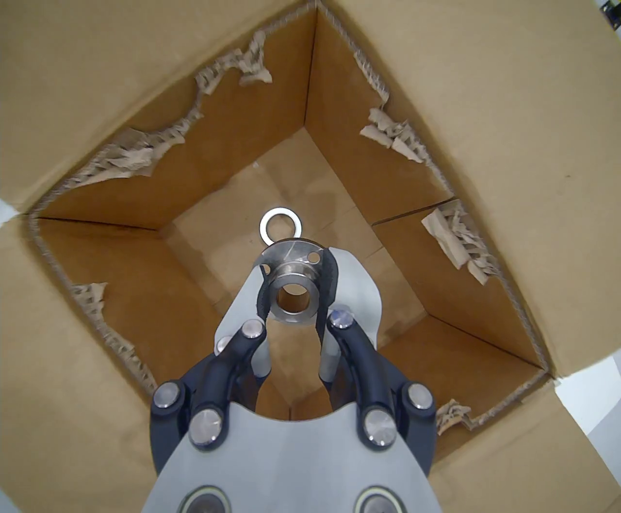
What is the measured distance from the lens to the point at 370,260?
307 millimetres

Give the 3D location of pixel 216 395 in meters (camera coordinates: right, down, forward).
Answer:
(-0.024, 0.038, 0.065)

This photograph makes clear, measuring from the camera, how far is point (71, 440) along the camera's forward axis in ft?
0.441

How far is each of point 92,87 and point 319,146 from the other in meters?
0.211

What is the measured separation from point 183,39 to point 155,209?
6.38 inches

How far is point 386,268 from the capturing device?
309 millimetres

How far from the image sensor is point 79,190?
145 millimetres

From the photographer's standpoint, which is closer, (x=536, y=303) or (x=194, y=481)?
(x=194, y=481)

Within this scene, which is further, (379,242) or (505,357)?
(379,242)

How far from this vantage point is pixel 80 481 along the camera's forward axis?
0.438ft

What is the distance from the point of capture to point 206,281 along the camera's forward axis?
0.301 m

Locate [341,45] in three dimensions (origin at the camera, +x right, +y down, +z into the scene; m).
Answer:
(0.023, -0.129, 0.135)

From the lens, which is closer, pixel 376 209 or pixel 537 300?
pixel 537 300

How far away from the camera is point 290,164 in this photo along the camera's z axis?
29.2 cm

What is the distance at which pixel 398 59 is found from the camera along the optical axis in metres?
0.130

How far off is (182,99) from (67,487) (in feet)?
0.827

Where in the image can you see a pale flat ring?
(280,225)

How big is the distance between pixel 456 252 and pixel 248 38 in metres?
0.189
